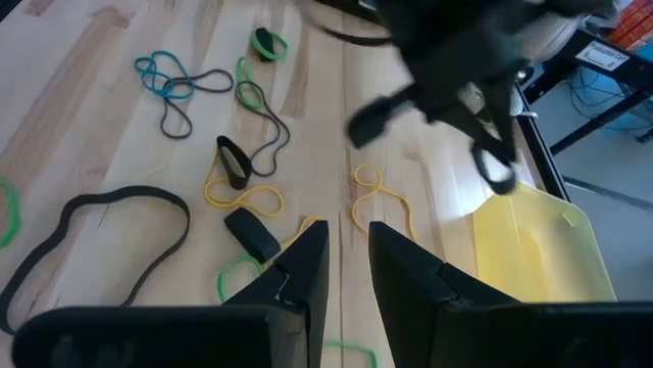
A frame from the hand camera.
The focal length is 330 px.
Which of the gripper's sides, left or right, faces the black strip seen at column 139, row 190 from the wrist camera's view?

Left.

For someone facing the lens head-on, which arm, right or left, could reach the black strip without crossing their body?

Right.

